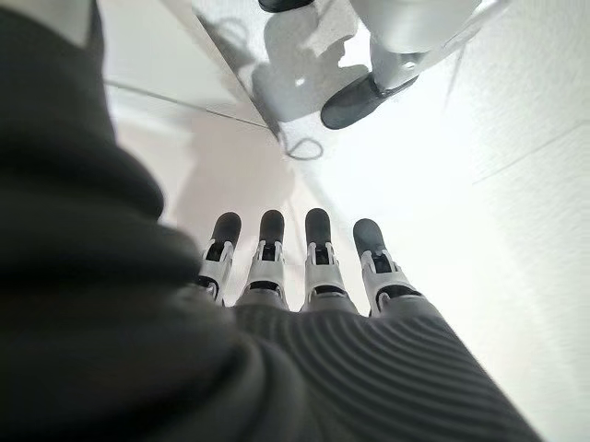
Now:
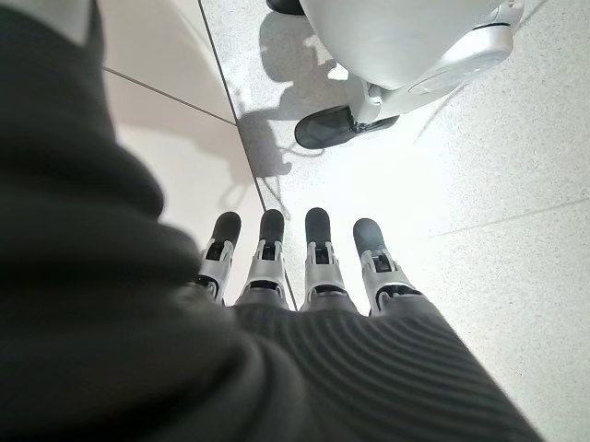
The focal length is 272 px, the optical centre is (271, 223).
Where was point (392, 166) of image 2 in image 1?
[425, 121]
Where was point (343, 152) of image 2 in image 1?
[370, 122]
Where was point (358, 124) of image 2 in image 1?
[384, 90]
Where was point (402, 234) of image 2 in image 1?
[451, 184]
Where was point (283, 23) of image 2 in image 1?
[286, 21]
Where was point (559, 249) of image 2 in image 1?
out of view
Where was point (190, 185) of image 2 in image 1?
[261, 185]
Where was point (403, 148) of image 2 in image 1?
[431, 101]
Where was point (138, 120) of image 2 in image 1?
[214, 138]
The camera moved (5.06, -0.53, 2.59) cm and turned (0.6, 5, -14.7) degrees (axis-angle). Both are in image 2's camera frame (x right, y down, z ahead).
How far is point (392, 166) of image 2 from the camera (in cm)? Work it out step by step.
In image 1: (425, 121)
Lens distortion: small
Corrected for the turn = (425, 121) rotated by (-0.6, -5, 14.7) degrees = (414, 166)
Disparity in x = 414 − 392 = 22 px
Pixels from centre = 414 − 271 = 143 px
Depth = (focal length × move right − pixels from centre × move ahead) / disparity = (272 × 5.06 − 143 × 2.59) / 22 = (1376.32 − 370.37) / 22 = 1005.95 / 22 = 45.7 cm
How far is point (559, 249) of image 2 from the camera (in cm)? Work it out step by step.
In image 1: out of view, so can't triangulate
Depth ≈ 43.0 cm
